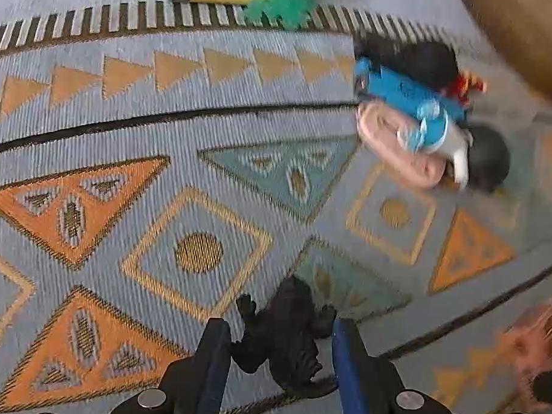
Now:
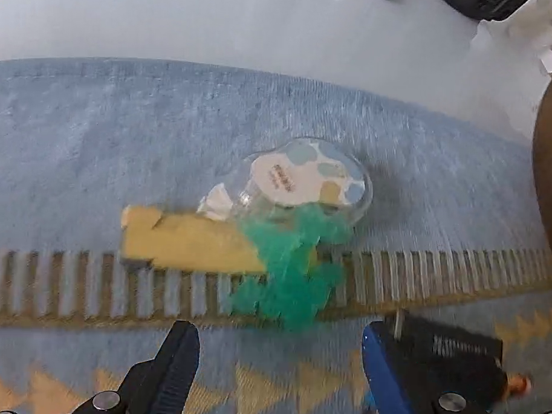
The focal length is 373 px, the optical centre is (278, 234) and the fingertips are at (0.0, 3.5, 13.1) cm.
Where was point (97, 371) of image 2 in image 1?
[156, 54]
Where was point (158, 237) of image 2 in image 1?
out of view
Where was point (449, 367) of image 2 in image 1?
[413, 63]
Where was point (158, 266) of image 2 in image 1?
[193, 0]
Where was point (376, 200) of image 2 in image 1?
out of view
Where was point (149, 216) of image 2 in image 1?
out of view
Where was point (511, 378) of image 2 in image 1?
[466, 71]
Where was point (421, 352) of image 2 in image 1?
[385, 51]
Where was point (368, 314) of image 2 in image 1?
[340, 33]
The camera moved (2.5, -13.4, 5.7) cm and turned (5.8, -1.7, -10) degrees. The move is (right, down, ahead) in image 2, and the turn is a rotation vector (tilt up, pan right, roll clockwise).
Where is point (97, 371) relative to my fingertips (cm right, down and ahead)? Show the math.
In image 1: (156, 54)
Lens distortion: too large to triangulate
Depth ~ 11.8 cm
Right of the camera ~ -6.6 cm
Down from the camera ~ 5.0 cm
From the fingertips = (right, down, depth) - fingertips = (-6.6, 5.0, 11.8) - (0.0, 3.5, 13.1) = (-6.6, 1.5, -1.3) cm
Between the fingers? no
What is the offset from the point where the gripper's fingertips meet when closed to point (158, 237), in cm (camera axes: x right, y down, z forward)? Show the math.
In image 1: out of view, so can't triangulate
Depth ~ 13.4 cm
Right of the camera ~ -4.5 cm
Down from the camera ~ 0.1 cm
From the fingertips = (right, down, depth) - fingertips = (-4.5, 0.1, 13.4) - (0.0, 3.5, 13.1) = (-4.5, -3.4, 0.3) cm
Between the fingers? no
